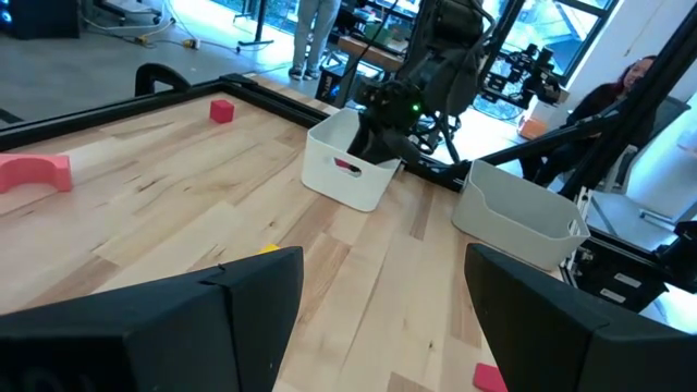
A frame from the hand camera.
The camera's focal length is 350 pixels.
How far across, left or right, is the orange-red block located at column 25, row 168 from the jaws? left 35.3 cm
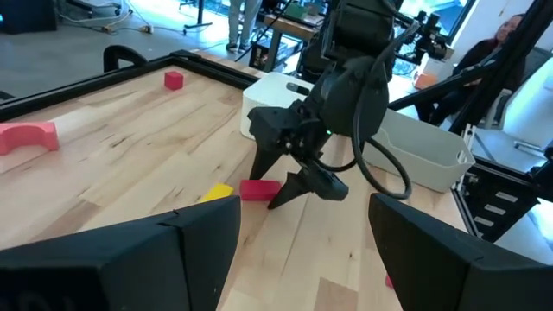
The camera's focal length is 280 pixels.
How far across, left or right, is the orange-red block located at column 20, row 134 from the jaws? left 35.3 cm
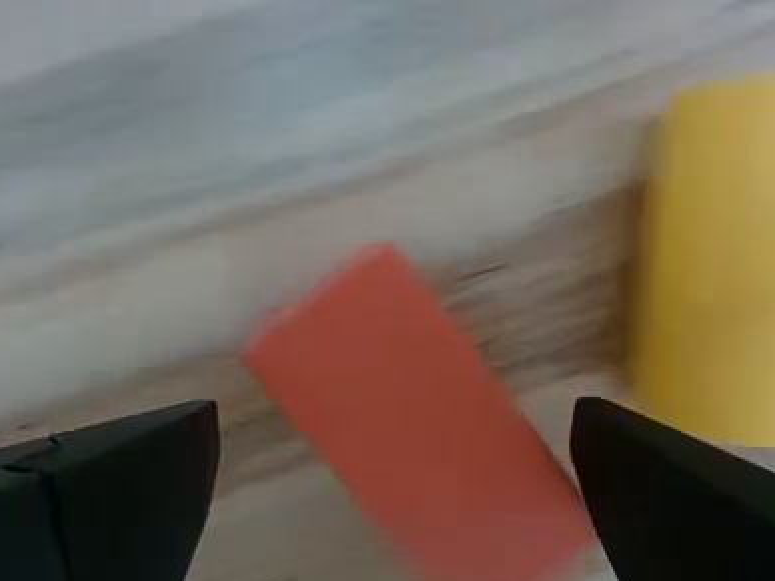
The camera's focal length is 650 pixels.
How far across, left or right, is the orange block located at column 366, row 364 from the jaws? left 0.5 cm
